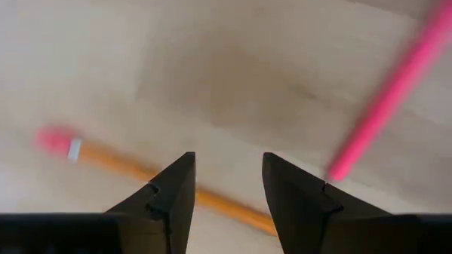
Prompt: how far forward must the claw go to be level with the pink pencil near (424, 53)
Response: 1.1 cm.

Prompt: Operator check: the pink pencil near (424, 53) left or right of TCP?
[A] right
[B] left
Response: [A] right

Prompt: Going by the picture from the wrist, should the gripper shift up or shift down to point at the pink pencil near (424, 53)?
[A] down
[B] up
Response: [B] up

